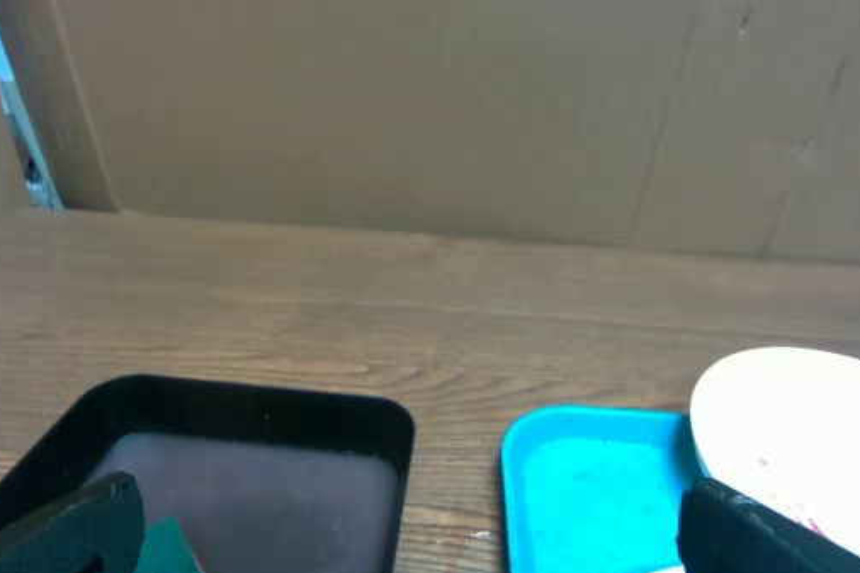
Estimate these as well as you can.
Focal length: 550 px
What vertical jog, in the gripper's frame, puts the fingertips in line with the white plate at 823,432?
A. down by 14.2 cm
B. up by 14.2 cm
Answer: A
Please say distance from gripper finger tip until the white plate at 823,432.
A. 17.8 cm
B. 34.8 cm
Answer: B
